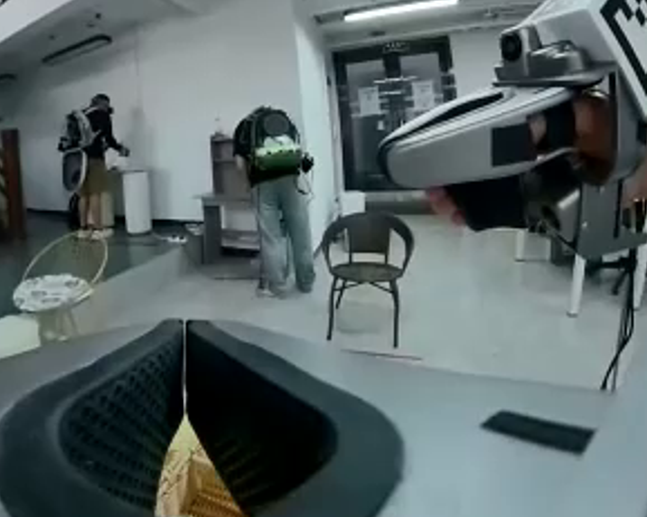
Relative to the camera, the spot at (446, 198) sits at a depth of 0.8 ft.
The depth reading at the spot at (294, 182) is 8.3 ft.
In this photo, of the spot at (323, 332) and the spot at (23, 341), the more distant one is the spot at (323, 332).
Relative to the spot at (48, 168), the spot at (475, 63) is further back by 4.2 ft.
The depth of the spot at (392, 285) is 7.0 ft.
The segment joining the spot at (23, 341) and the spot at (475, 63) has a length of 20.2 ft.
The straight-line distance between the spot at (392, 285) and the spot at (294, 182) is 3.3 ft.
